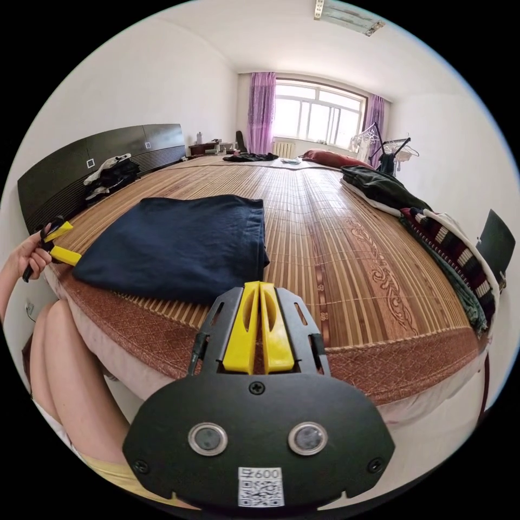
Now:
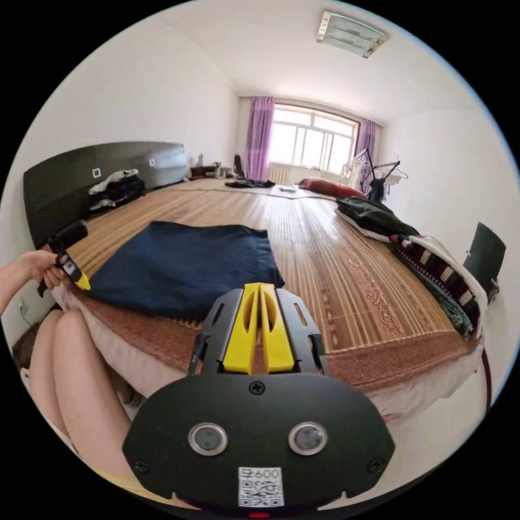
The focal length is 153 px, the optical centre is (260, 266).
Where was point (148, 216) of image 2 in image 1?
[140, 196]
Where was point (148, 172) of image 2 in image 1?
[144, 155]
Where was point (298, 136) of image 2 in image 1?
[302, 110]
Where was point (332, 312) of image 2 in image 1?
[327, 296]
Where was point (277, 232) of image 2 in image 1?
[272, 202]
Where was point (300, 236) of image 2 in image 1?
[298, 206]
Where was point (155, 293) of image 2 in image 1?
[129, 274]
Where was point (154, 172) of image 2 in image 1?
[150, 155]
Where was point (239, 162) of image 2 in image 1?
[241, 138]
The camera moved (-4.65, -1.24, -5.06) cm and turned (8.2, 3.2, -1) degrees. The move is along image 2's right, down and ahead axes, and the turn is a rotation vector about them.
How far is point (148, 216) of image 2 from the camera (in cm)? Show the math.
In image 1: (140, 196)
Lens distortion: too large to triangulate
Depth by eye ≈ 59.3 cm
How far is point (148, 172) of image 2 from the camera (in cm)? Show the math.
In image 1: (144, 155)
Lens distortion: too large to triangulate
Depth by eye ≈ 127.7 cm
